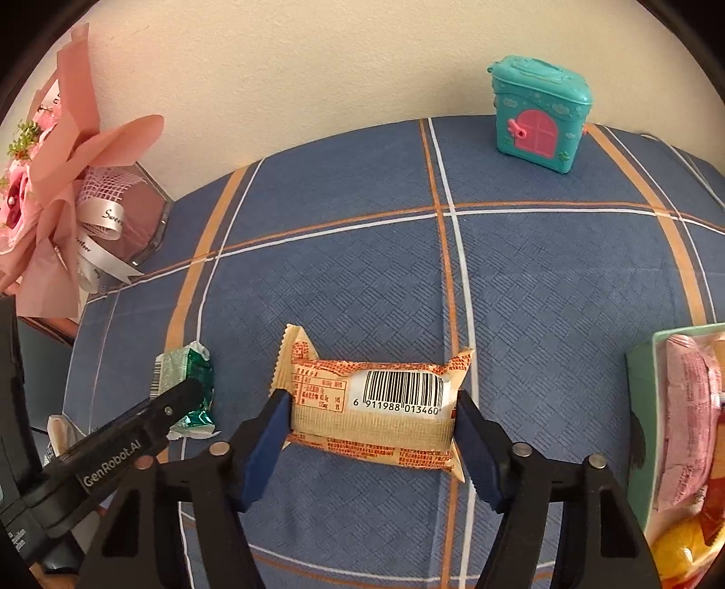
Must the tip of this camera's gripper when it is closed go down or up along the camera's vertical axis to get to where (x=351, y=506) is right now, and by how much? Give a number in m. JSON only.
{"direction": "down", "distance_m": 0.062}

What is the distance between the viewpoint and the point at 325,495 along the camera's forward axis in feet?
0.420

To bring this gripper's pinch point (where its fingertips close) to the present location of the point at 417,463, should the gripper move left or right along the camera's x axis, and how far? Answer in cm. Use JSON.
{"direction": "right", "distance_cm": 2.0}

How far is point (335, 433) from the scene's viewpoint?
107mm

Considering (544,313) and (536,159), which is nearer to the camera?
(544,313)

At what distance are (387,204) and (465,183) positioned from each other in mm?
62

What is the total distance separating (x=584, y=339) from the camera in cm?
12.0

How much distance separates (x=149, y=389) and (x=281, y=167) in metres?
0.258

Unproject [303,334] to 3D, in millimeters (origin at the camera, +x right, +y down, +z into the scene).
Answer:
(-32, 8, 140)

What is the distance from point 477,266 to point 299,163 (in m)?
0.211

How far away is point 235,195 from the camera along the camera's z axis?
10.32 inches

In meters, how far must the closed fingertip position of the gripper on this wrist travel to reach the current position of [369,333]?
0.039

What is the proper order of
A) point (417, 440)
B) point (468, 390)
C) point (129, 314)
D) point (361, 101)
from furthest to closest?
point (129, 314) > point (361, 101) > point (468, 390) > point (417, 440)

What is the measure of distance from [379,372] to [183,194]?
402mm

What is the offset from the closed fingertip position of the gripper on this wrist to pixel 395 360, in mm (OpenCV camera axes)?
(14, -14, 18)

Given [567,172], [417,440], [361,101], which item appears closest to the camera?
[417,440]

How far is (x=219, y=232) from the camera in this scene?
24.1 cm

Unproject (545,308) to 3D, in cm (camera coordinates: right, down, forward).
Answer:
(9.9, -0.6, 13.3)

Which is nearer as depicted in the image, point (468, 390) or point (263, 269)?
point (468, 390)

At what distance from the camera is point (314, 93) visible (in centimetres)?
21.5

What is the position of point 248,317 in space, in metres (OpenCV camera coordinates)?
(-0.084, -0.001, 0.185)

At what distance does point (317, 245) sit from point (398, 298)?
7.4 cm

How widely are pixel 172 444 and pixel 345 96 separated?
358 mm

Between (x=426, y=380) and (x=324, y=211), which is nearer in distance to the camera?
(x=426, y=380)

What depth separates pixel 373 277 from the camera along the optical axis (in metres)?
0.169

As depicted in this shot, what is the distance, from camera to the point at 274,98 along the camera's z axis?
0.216 m

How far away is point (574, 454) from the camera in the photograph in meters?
0.101
